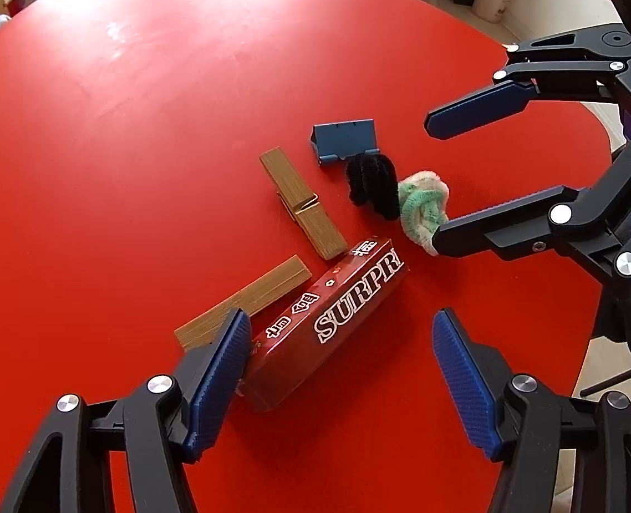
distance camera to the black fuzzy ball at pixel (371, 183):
14.3 cm.
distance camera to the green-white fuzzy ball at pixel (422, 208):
14.3 cm.
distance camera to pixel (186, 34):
21.4 cm.
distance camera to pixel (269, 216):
15.5 cm.
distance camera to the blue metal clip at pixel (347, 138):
16.4 cm.
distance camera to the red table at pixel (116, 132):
17.0 cm.
